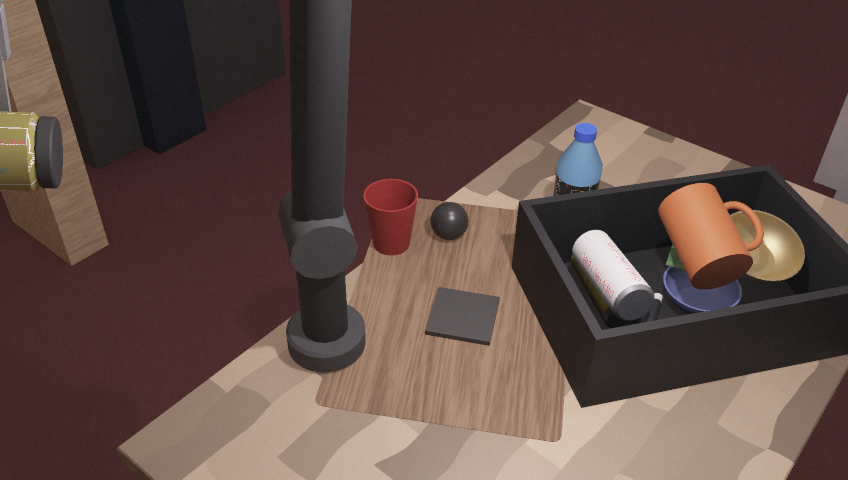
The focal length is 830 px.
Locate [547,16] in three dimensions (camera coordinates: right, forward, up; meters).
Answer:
(0.484, 3.254, 0.876)

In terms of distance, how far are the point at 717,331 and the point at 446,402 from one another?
33.0 centimetres

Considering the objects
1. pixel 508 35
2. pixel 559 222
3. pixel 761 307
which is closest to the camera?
pixel 761 307

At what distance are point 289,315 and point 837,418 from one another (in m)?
1.24

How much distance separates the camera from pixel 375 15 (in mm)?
3236

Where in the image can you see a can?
(613, 275)

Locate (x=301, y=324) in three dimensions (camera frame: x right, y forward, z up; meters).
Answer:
(-0.155, 1.052, -0.107)

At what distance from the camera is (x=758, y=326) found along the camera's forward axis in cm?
98.6

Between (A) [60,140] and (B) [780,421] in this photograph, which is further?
(B) [780,421]

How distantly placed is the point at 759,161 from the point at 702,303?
5.101ft

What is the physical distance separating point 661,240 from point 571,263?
0.521 feet

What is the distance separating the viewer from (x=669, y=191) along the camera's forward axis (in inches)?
45.59

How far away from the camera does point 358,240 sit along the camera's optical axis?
7.224 ft

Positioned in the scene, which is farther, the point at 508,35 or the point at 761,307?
the point at 508,35

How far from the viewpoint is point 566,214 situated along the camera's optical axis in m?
1.14

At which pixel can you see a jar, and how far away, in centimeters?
[30,152], 75.2 centimeters

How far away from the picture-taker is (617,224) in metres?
1.17

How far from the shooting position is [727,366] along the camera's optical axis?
1024 millimetres

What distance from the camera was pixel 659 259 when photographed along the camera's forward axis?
1.21 meters
